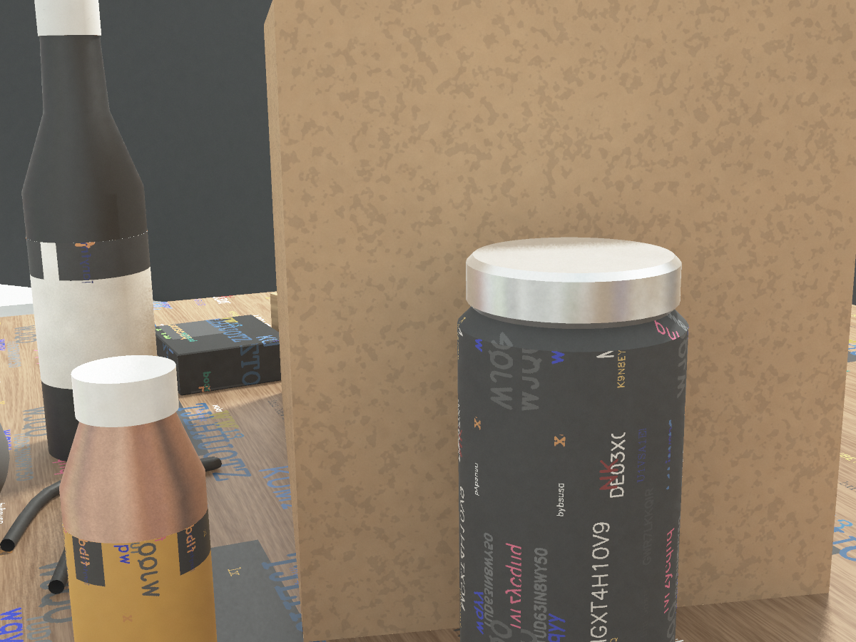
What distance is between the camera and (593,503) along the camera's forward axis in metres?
0.294

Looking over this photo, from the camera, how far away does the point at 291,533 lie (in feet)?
1.562

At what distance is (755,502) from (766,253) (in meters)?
0.093

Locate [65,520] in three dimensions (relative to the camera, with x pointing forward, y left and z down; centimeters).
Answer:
(32.1, 10.7, 5.9)

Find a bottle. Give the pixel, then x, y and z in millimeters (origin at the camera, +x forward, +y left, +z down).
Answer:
(135,509), at (311, 83, 54)

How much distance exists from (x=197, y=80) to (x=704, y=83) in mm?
4295

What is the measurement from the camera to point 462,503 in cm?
32.1

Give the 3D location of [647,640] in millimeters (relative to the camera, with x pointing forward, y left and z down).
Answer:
(311, -63, 91)

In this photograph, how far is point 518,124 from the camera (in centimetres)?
35.6

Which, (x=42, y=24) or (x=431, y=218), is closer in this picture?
(x=431, y=218)

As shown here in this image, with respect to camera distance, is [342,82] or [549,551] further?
[342,82]

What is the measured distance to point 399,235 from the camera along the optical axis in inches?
14.11

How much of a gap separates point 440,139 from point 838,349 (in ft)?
0.541

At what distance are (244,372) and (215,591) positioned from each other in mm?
274

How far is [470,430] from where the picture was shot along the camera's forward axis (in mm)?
309

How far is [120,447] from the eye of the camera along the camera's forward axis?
1.024ft

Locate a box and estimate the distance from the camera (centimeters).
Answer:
[220, 353], 67.7 centimeters

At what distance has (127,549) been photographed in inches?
12.33
